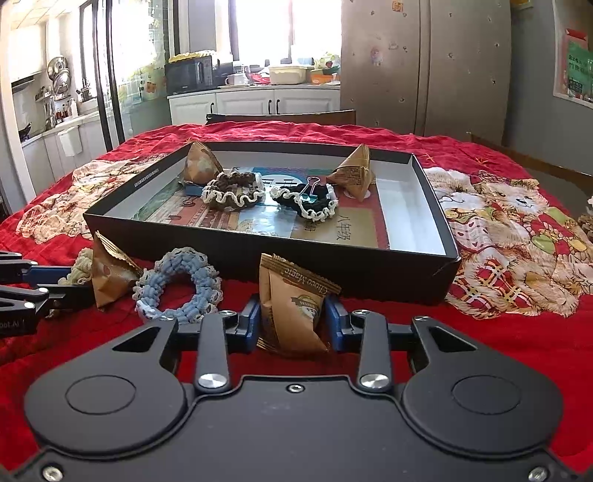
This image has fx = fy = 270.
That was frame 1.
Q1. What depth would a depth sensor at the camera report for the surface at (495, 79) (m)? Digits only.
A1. 0.962

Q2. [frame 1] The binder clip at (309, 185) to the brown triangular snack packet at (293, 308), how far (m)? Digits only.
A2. 0.183

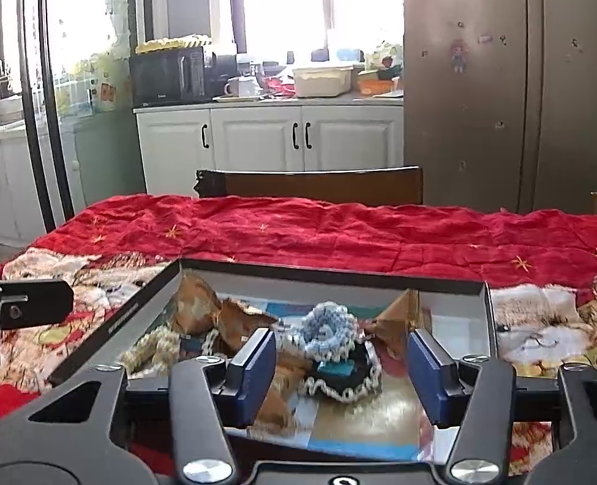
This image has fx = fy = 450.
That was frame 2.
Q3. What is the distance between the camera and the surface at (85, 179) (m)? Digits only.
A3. 2.121

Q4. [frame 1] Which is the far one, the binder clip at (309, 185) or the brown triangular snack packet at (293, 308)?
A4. binder clip

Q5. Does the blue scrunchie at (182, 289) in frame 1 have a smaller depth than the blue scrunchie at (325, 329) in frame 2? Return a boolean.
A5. True

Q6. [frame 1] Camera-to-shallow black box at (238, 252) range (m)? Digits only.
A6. 0.181

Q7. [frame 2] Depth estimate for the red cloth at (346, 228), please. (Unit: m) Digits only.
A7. 0.624

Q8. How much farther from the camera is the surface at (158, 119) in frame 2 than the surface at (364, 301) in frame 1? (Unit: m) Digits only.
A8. 1.954

